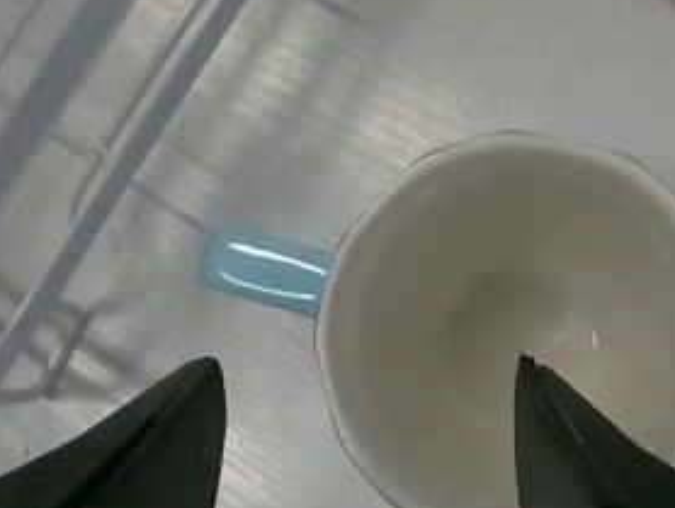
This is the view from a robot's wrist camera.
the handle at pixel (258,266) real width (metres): 0.015
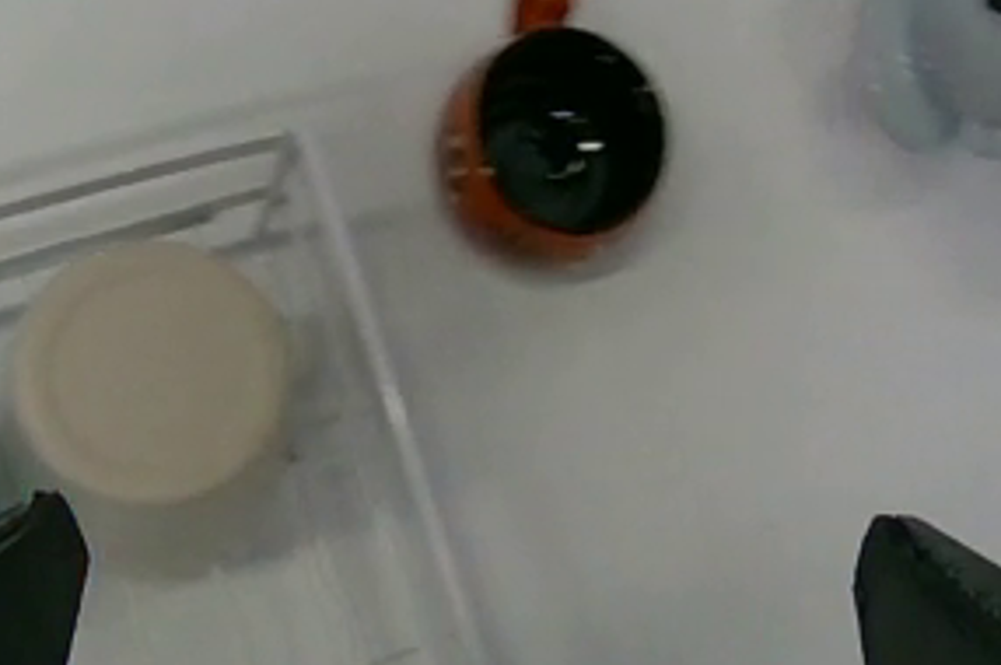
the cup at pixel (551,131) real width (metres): 0.074
